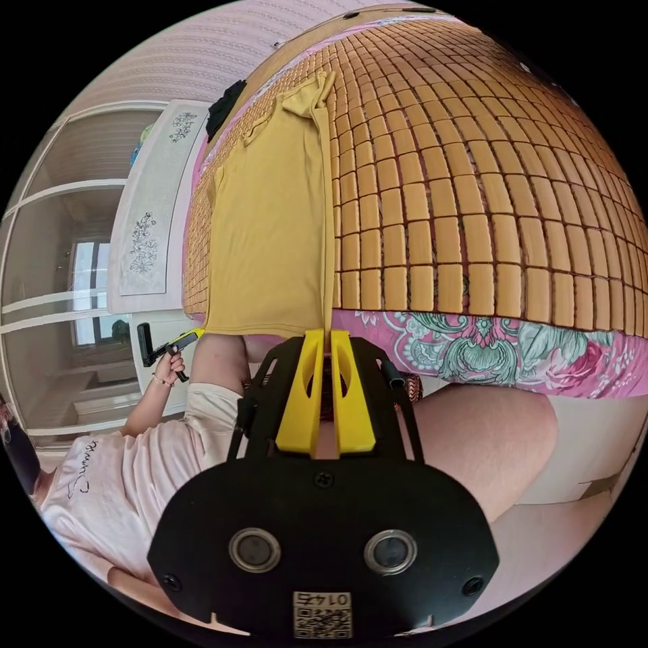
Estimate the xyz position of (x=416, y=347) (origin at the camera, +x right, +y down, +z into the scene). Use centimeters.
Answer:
(8.2, 1.5, 15.6)

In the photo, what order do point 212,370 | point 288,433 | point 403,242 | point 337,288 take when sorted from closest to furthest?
point 288,433 < point 403,242 < point 337,288 < point 212,370

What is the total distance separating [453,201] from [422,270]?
6.4cm

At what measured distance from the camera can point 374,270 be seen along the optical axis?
0.531 ft

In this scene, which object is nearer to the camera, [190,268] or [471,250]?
[471,250]

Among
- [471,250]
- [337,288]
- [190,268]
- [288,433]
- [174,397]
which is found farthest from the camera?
[174,397]

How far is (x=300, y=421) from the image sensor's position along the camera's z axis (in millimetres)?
66

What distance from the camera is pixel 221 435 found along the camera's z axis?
32.5cm

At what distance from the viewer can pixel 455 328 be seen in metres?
0.128

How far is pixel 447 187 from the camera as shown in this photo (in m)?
0.108

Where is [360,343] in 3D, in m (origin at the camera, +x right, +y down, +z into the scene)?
(0.021, 0.007, 0.104)

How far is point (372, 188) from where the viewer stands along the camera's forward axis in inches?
5.95

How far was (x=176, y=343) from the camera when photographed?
1.435 ft

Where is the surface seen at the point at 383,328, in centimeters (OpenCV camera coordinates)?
(5.5, -0.2, 17.2)

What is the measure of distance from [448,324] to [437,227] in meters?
0.077

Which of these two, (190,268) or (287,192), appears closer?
(287,192)

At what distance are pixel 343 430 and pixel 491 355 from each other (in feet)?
0.442

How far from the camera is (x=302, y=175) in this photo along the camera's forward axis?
0.191 m

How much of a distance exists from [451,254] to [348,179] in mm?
136

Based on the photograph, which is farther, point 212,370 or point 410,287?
point 212,370

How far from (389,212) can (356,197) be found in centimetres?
4.4

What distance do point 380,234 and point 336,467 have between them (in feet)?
0.568

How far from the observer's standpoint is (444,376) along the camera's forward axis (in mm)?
156
